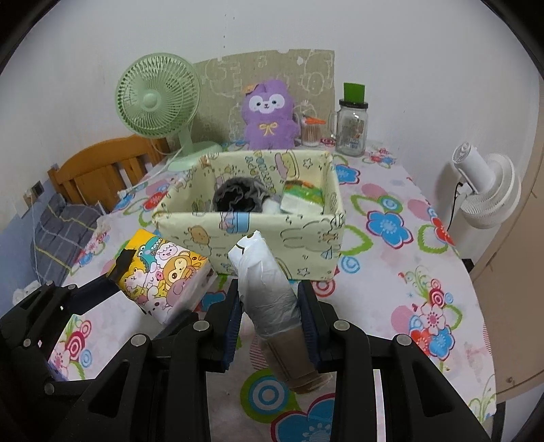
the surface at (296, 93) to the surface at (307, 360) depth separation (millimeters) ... 404
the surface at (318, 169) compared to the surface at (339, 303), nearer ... surface at (339, 303)
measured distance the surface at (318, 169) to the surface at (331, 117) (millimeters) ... 364
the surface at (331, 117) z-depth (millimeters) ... 531
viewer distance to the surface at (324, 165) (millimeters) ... 281
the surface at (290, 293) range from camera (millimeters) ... 110
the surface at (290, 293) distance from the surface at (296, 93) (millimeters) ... 581
